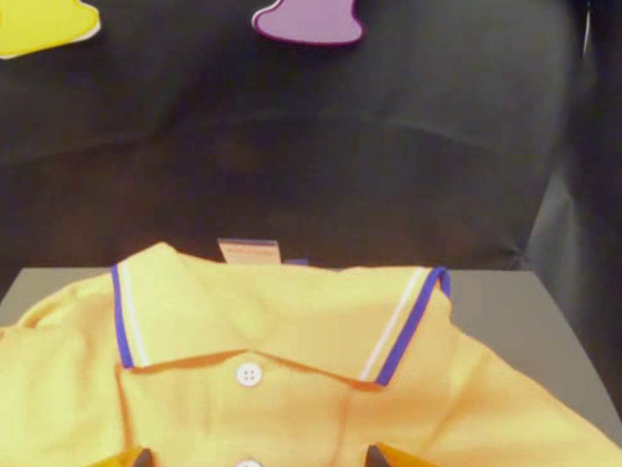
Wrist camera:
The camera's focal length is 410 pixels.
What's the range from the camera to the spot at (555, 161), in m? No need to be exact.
0.52 m
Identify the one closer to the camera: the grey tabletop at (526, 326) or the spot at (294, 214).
The grey tabletop at (526, 326)
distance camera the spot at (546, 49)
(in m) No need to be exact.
0.48 m
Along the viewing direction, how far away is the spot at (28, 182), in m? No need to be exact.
0.52 m
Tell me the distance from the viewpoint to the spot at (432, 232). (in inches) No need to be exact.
27 in
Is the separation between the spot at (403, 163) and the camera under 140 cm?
Yes
